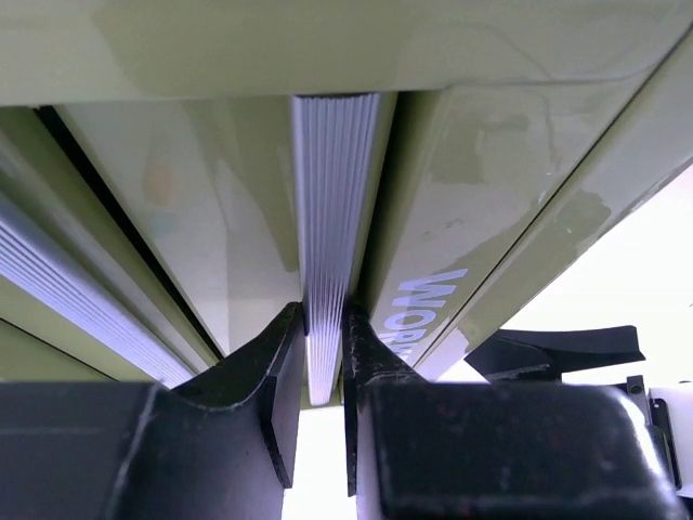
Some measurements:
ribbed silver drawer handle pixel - x=331, y=217
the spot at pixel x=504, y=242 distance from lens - 4 inches
